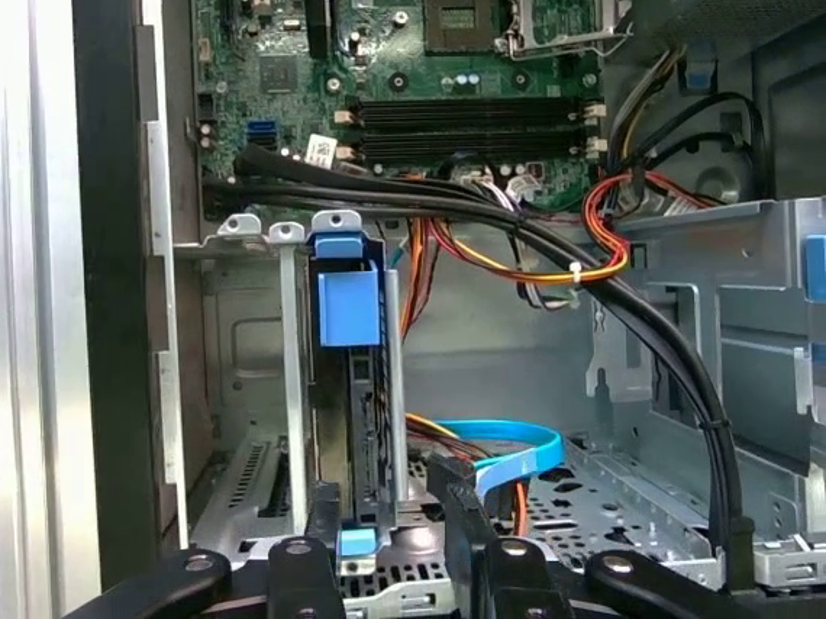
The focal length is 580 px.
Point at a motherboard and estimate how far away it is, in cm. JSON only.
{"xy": [377, 47], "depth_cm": 34.5}
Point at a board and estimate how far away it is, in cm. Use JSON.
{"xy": [257, 71], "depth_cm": 34.1}
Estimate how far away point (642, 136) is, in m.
0.358
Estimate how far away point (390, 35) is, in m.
0.346
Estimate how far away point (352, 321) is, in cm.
20.5
